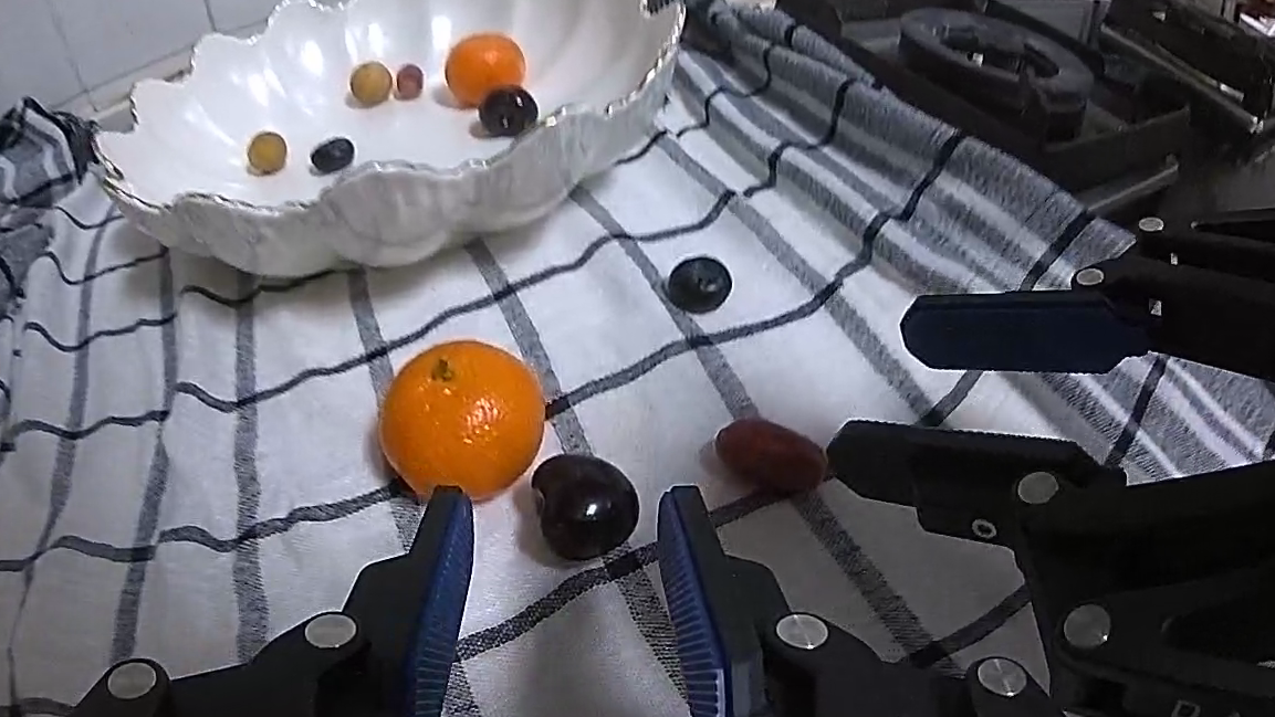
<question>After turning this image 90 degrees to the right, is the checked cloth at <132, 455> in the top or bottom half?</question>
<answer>Top</answer>
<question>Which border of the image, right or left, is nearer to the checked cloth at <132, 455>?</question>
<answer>Left</answer>
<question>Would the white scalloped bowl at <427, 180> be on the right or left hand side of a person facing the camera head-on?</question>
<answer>Right</answer>
